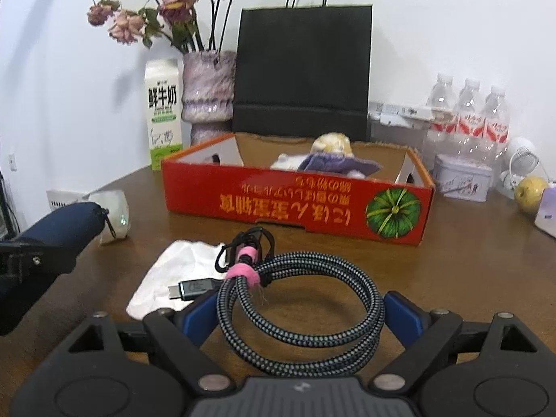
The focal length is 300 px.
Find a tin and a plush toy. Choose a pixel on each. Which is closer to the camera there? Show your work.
Tin: at (463, 178), depth: about 46.4 cm
Plush toy: at (332, 144), depth: about 37.4 cm
Comparison: 37.4 < 46.4
Answer: plush toy
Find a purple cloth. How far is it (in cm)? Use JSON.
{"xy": [335, 164], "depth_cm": 33.6}
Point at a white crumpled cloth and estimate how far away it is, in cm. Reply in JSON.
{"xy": [174, 272], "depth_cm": 23.2}
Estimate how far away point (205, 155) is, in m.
0.438
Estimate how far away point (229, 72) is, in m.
0.512
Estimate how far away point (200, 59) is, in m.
0.480
